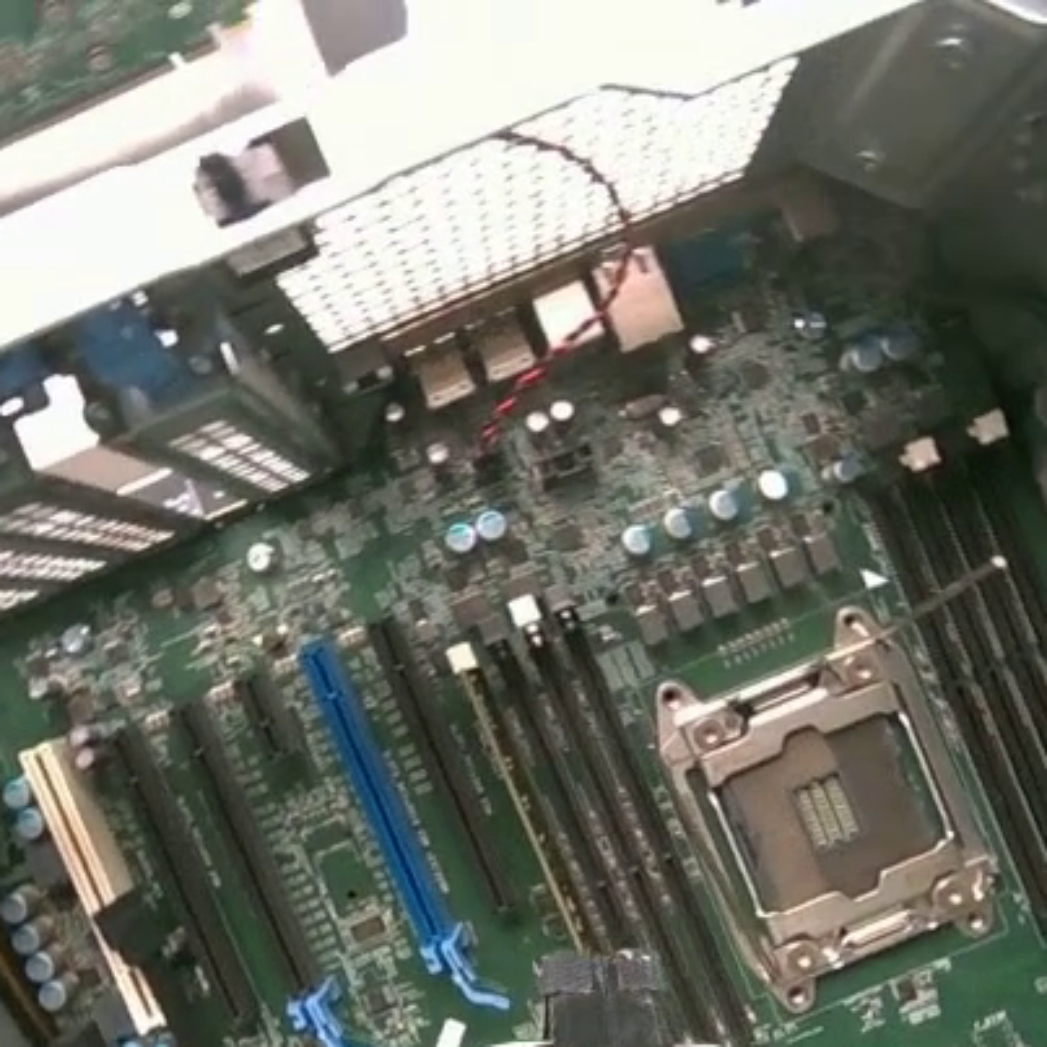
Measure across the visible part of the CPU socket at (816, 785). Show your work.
Real size ≈ 8.4 cm
Opposite edges: (772, 677), (883, 946)
Size in the image = √((883 - 772)² + (946 - 677)²) = 291 px
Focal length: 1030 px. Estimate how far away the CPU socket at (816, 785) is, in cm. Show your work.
Distance = focal length · real size / size in the image = 1030 · 8.4 / 291 = 29.7 cm
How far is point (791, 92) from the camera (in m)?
0.216
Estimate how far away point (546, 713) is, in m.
0.294
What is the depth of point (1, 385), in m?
0.177
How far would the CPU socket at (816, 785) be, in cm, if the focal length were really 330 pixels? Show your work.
Distance = focal length · real size / size in the image = 330 · 8.4 / 291 = 9.5 cm
